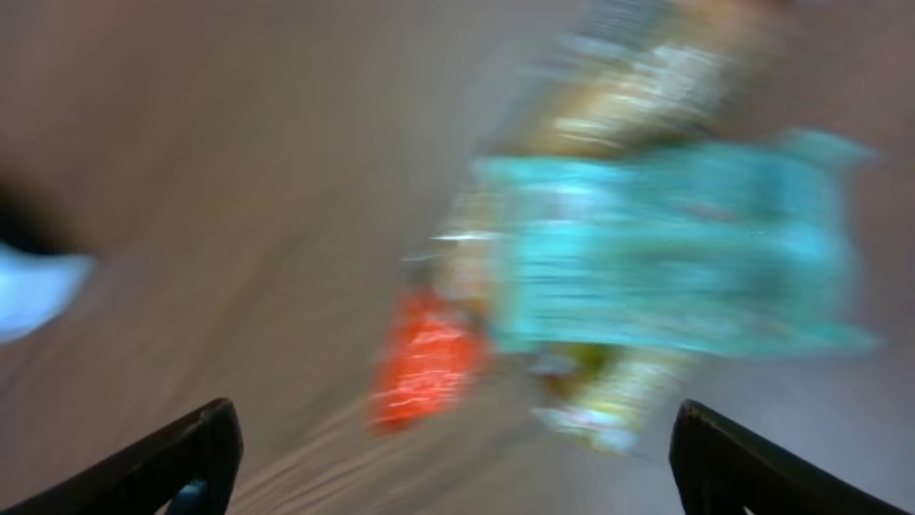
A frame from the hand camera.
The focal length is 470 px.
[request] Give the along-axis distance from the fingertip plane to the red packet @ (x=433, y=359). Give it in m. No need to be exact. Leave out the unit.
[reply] 0.11
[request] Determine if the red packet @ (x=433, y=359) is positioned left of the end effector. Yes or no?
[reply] yes
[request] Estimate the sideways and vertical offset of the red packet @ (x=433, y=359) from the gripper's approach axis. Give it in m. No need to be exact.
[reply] left by 0.01 / down by 0.07
